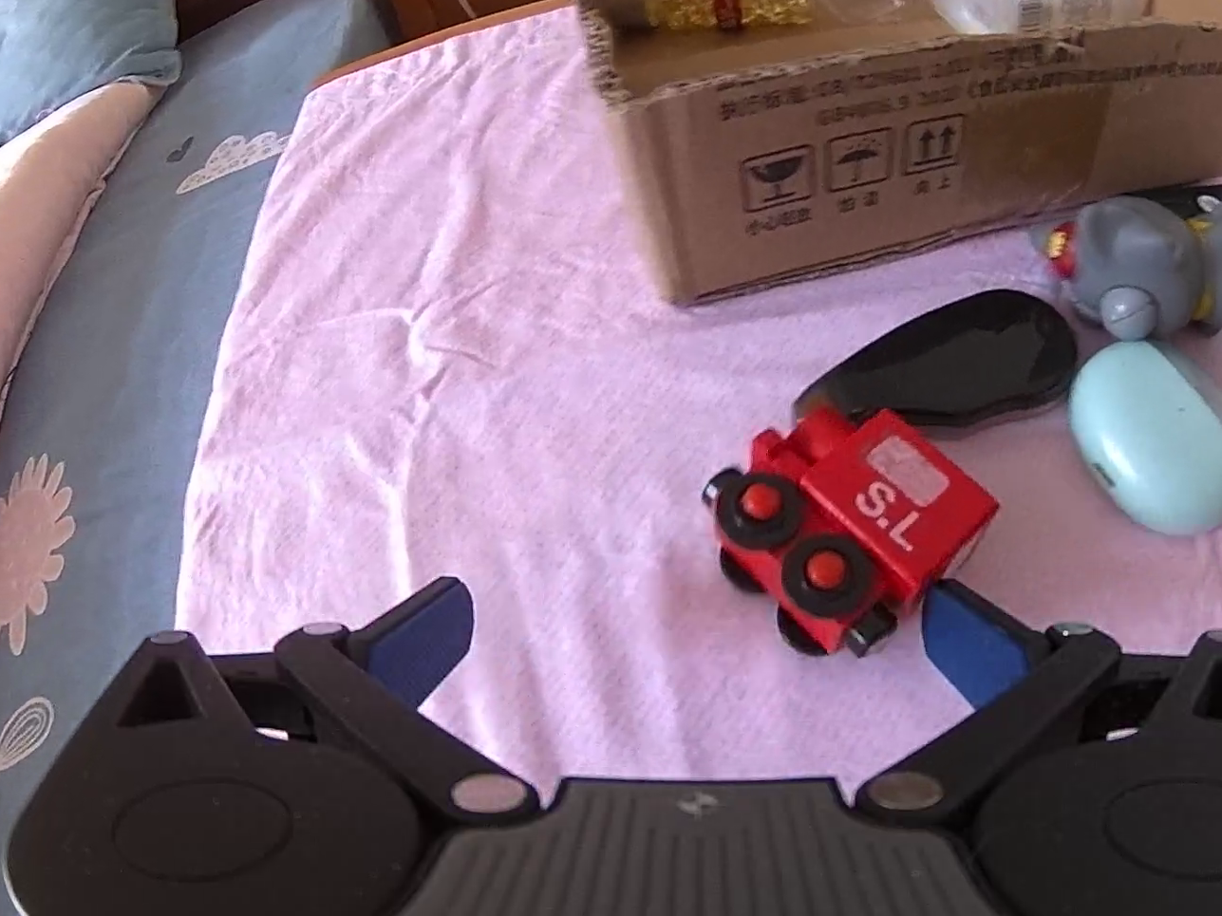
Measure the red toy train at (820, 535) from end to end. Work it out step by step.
Actual size ≈ 4.6 cm
Edge pixels: (767, 591), (918, 434)
Size in the image = √((918 − 767)² + (591 − 434)²) = 218 px
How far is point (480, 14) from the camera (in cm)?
76.1
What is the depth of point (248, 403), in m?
0.219
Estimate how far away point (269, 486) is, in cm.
20.1
